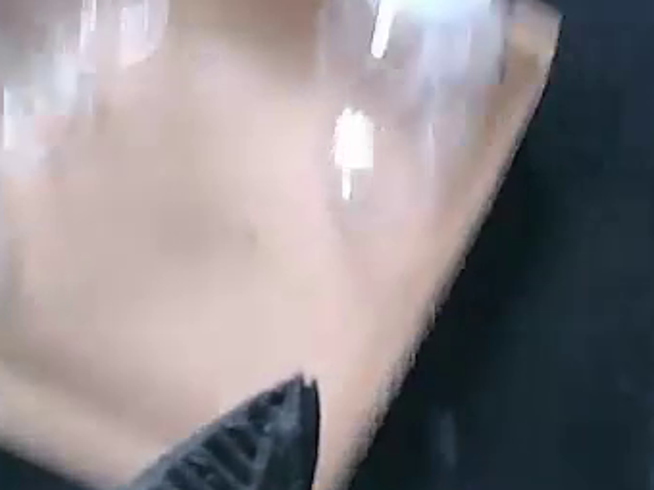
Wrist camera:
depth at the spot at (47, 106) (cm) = 26.1
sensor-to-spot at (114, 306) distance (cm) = 24.9
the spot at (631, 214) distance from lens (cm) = 25.7
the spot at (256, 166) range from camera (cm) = 25.6
